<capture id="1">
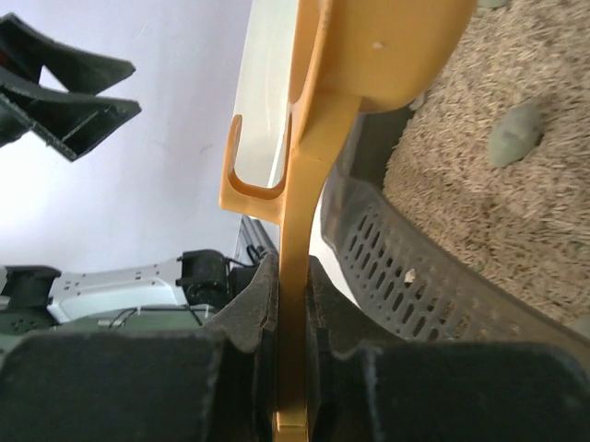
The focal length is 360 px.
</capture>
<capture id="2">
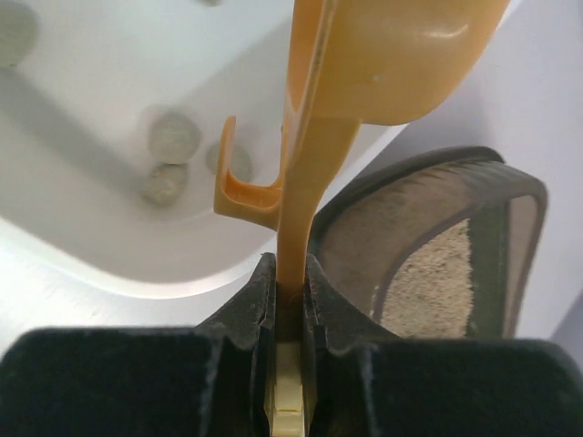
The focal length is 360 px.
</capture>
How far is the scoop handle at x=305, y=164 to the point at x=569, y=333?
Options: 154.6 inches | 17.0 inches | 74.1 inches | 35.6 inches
35.6 inches
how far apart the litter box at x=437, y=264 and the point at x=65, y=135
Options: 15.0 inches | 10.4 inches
15.0 inches
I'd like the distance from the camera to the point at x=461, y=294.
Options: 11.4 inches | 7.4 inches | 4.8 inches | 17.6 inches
17.6 inches
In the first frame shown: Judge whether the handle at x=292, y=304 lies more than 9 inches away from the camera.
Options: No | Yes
No
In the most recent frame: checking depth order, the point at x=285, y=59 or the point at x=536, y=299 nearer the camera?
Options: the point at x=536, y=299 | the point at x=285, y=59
the point at x=285, y=59
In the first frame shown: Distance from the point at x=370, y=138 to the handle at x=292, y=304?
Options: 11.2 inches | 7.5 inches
7.5 inches
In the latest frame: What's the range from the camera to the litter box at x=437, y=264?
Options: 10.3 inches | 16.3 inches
16.3 inches
